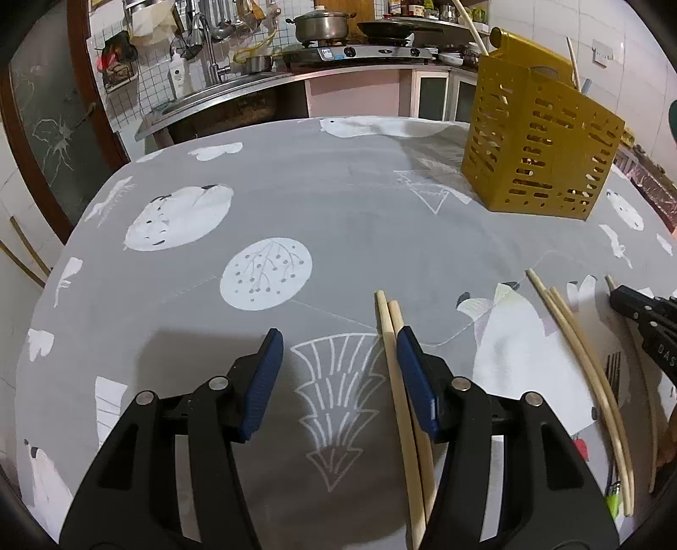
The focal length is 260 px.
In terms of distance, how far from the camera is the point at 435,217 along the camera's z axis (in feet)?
0.62

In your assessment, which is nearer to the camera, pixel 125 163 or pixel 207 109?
pixel 207 109

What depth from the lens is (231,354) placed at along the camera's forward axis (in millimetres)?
128

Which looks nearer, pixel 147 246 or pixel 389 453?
pixel 389 453

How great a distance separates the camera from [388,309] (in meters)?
0.14

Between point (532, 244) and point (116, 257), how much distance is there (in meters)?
0.36

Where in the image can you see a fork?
(613, 376)

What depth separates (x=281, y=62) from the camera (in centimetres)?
99.4

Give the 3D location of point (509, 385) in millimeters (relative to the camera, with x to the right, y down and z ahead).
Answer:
(91, 62, 108)

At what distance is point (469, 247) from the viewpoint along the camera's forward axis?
0.558 ft

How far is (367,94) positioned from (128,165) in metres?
1.04

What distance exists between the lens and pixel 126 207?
22.8cm

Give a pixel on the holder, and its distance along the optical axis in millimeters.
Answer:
(538, 148), 145 millimeters

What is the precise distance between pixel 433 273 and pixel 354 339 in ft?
0.22

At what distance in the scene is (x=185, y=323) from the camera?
0.459 feet

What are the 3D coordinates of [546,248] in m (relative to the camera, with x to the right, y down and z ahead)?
(0.173, -0.018, 0.166)

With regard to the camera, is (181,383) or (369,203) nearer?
(181,383)

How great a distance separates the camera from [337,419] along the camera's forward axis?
106mm

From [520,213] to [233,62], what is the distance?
1395 mm

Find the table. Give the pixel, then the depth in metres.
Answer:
(338, 203), 0.204 metres
